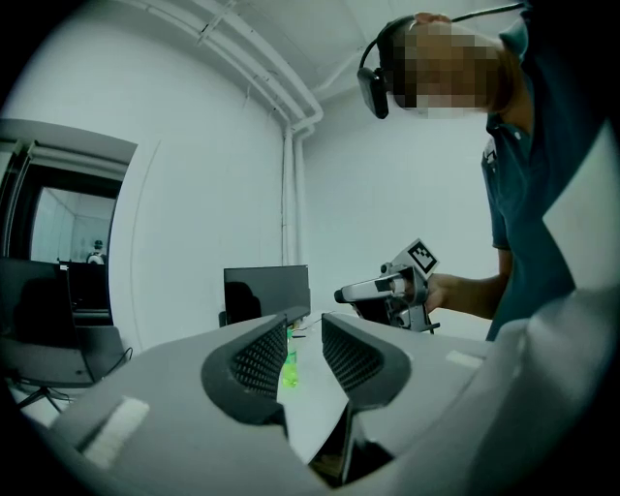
Query: Depth reading at pixel x=425, y=273?
Result: Pixel x=425, y=273 sits about 21 cm away.
Query: Depth to pixel x=386, y=205, please.
Result: Pixel x=386, y=205 sits about 115 cm away.
Query: Depth of pixel x=188, y=253 from the viewer?
Result: That's 61 cm.
Query: Which is closer to where the photo was taken from, pixel x=185, y=217 or pixel x=279, y=256?
Result: The closer one is pixel x=185, y=217.
Query: Between pixel x=390, y=333 and pixel x=369, y=116, which is at greater depth?
Result: pixel x=369, y=116
Query: How long would a straight line from pixel x=369, y=116 to pixel x=390, y=333 be?
Result: Roughly 202 cm in a straight line.
